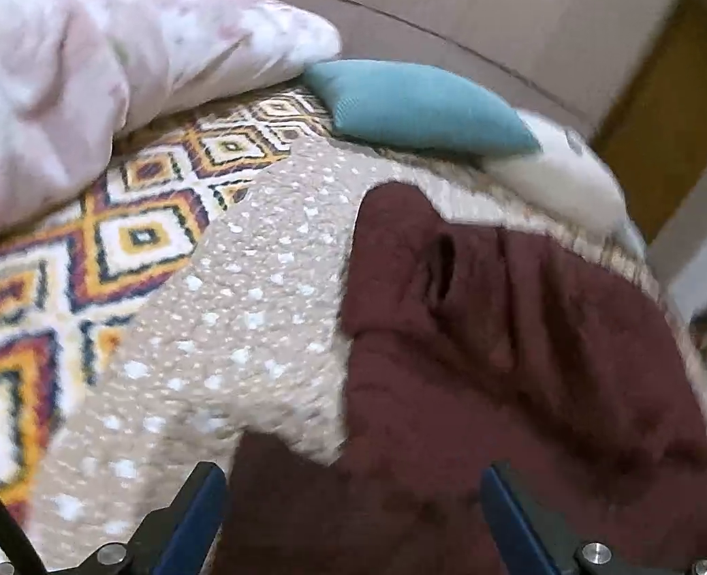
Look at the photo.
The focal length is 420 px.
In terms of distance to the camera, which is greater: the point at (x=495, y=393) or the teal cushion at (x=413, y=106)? The teal cushion
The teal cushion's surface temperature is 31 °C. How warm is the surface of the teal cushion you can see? The teal cushion's surface is at 31 °C.
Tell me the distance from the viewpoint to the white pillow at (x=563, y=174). Approximately 80.4 centimeters
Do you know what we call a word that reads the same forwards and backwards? A palindrome
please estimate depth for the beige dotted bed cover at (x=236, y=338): Approximately 28.8 centimeters
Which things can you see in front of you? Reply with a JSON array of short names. ["maroon garment or cloth", "beige cover with white dots", "diamond-patterned fabric", "teal cushion", "white cushion", "pale pink and white bedding", "gripper fingers"]
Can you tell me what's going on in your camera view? A dark maroon piece of clothing or cloth lies on a bed-like surface with patterned covers and cushions, with the two gripper fingers at the bottom of the view.
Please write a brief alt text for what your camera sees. A maroon cloth spread over patterned bedding, with cushions behind it.
